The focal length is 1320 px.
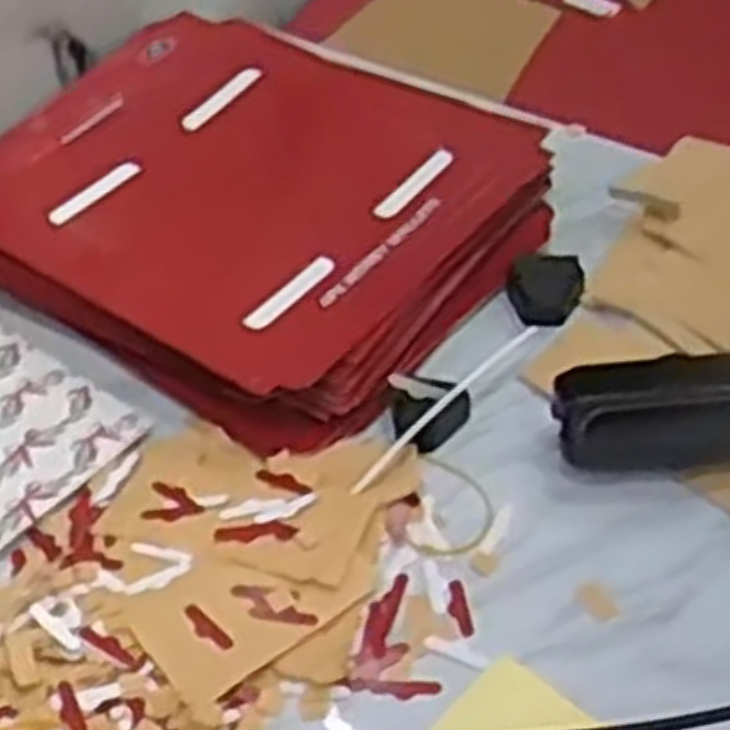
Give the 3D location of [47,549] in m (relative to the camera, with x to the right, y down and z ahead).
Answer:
(-0.141, 0.082, 0.591)

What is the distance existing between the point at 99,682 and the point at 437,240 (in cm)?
27.0

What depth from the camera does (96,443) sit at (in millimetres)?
627

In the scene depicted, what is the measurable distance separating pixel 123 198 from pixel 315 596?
10.39 inches

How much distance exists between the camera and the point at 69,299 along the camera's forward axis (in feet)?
2.191

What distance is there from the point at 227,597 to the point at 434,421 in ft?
0.427

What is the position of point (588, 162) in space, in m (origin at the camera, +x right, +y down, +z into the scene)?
(0.119, -0.107, 0.713)

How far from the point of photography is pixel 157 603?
558 millimetres

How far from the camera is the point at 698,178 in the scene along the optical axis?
694 millimetres

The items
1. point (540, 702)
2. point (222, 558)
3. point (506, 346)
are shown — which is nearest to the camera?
point (540, 702)

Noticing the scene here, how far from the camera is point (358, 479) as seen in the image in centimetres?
59.4

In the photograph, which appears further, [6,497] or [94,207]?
[94,207]

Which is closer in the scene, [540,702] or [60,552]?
[540,702]

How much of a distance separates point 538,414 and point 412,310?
0.264 ft

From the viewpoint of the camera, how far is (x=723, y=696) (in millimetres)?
514

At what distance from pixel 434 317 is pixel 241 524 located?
14.3cm

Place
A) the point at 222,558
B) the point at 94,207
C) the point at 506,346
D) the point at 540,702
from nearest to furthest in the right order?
1. the point at 540,702
2. the point at 222,558
3. the point at 506,346
4. the point at 94,207

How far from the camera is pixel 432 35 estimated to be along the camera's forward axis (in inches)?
36.66

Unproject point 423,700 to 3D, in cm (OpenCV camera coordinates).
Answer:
(2.3, 13.4, 52.1)

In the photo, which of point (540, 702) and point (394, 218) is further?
point (394, 218)

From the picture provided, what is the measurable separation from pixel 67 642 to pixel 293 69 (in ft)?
1.191

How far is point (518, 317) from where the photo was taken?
0.657 m

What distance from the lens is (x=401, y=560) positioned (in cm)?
56.9
